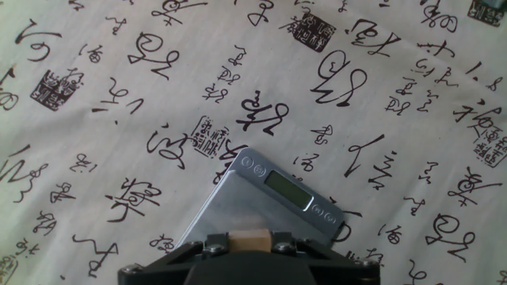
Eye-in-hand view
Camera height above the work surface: 12.3in
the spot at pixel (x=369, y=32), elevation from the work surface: 1.2in
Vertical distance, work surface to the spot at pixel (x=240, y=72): 0.0in
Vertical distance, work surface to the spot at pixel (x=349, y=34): 0.9in
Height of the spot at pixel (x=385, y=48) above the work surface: 1.1in
